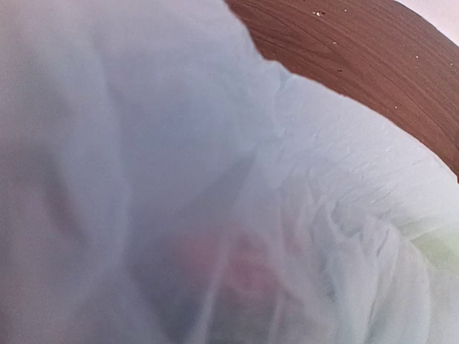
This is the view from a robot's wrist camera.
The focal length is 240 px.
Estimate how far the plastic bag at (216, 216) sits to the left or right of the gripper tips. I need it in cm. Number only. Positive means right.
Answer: -1.3
